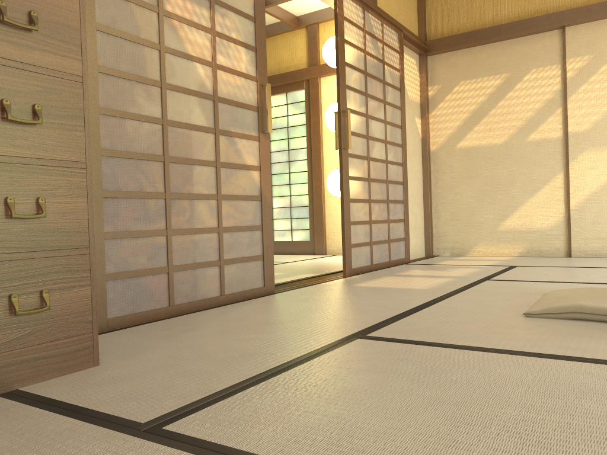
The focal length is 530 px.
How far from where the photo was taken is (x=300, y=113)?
6776mm

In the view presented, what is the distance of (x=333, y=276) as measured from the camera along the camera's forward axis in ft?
13.5

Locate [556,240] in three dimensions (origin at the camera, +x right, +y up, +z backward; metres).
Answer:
(2.50, -0.13, -5.20)

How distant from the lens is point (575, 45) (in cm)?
504

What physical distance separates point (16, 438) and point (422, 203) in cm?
511

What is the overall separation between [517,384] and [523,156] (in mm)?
4476

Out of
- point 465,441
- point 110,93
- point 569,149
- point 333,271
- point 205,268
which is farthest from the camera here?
point 569,149

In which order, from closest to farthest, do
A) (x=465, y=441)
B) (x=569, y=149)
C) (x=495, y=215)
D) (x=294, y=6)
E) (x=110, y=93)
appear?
(x=465, y=441), (x=110, y=93), (x=569, y=149), (x=495, y=215), (x=294, y=6)

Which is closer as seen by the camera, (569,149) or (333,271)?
(333,271)

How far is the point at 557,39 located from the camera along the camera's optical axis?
16.9 feet

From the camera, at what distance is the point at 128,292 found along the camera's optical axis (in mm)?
2376

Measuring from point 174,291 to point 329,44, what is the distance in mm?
3872

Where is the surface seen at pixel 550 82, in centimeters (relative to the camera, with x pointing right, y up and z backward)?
(244, 143, -518)

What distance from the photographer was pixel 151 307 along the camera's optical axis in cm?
248

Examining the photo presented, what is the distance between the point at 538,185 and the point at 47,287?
16.1 ft

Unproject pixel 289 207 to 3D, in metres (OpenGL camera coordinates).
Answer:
(-0.18, 0.27, -6.91)

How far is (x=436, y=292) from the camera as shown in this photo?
3.01m

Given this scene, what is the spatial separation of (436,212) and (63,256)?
189 inches

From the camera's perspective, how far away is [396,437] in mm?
1057

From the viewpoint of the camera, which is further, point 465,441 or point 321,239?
point 321,239

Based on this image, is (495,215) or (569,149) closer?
(569,149)

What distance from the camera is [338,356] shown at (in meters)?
1.69

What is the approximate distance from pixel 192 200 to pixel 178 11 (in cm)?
96
